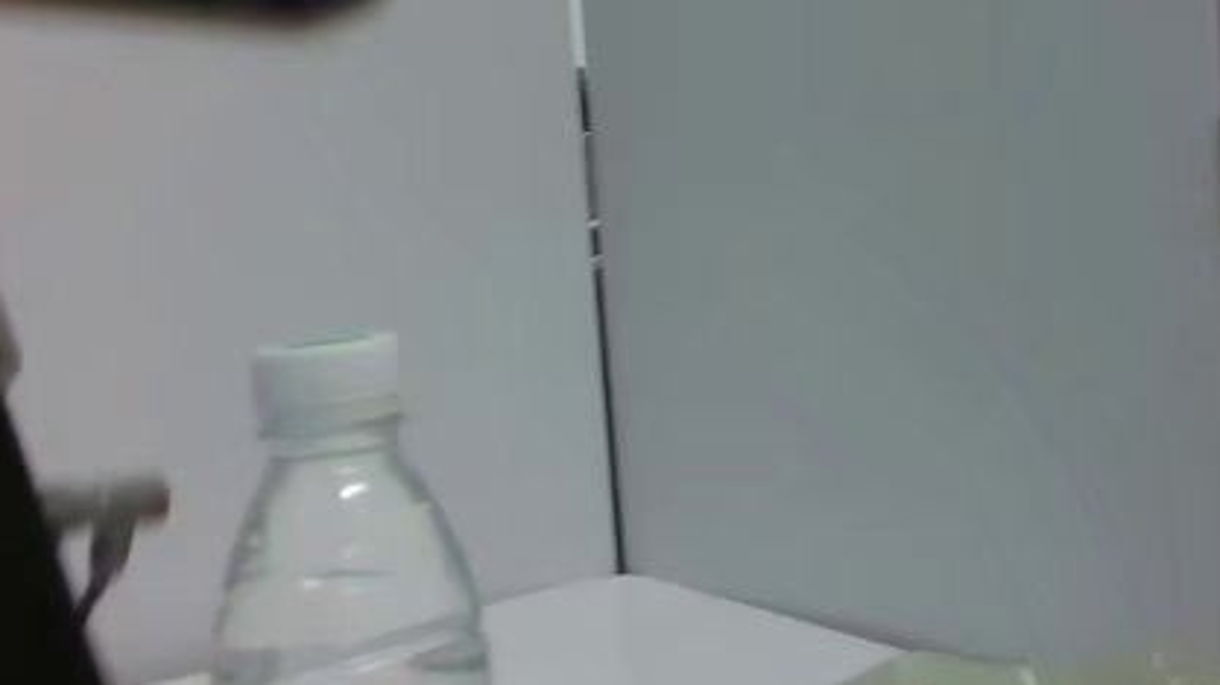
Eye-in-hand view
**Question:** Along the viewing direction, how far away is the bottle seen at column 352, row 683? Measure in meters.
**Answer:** I'd say 0.38 m.

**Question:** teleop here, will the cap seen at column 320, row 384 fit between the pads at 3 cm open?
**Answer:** yep

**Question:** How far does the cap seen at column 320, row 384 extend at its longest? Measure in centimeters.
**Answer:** Best guess, 3 cm.

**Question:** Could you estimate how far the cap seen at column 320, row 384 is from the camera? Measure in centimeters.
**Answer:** It's about 38 cm away.

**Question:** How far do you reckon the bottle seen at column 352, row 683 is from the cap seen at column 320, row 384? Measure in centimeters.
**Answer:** My estimate is 6 cm.

